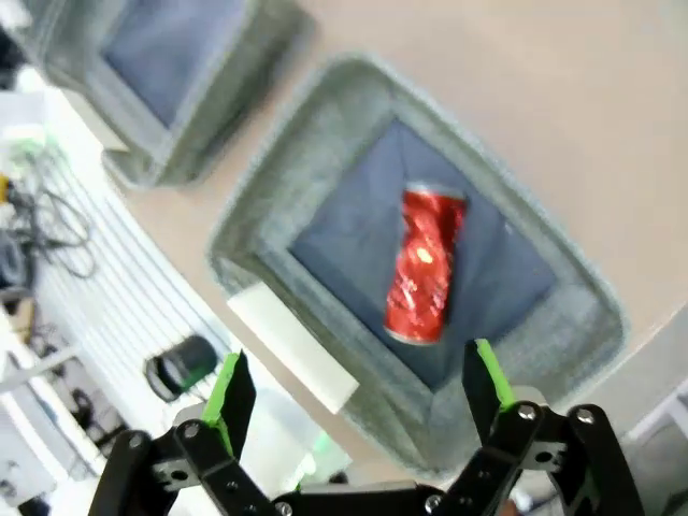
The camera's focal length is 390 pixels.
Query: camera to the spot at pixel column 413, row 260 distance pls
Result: 31.5cm
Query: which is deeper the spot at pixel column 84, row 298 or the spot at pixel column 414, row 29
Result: the spot at pixel column 84, row 298
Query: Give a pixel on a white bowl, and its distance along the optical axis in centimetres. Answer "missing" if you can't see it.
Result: missing
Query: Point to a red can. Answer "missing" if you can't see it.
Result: column 426, row 267
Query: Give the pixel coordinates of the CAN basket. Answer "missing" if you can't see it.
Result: column 269, row 204
